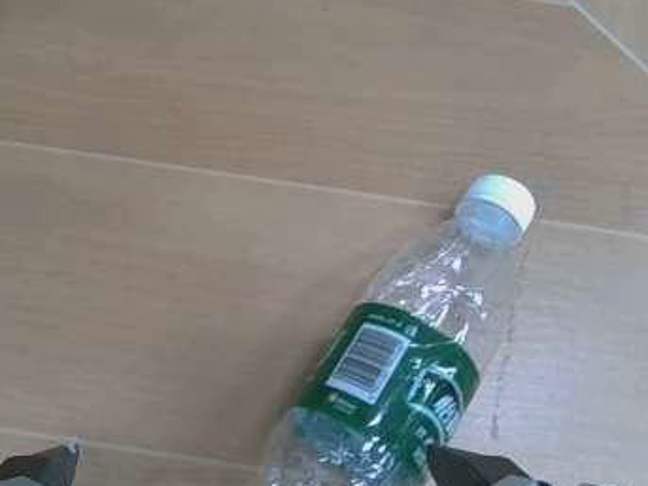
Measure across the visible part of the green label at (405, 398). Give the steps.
True span ≈ 5.6 cm
Endpoints: (329, 352), (454, 429)
Span in pixels = √((454 - 329)² + (429 - 352)²) = 147 px
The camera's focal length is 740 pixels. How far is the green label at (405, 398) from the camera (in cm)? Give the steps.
Distance from the camera = focal length × true span / span in pixels = 740 × 5.6 / 147 = 28.2 cm
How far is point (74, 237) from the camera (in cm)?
35.5
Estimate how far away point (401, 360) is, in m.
0.28
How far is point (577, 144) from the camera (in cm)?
38.3
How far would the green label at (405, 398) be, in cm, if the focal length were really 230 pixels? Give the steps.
Distance from the camera = focal length × true span / span in pixels = 230 × 5.6 / 147 = 8.8 cm
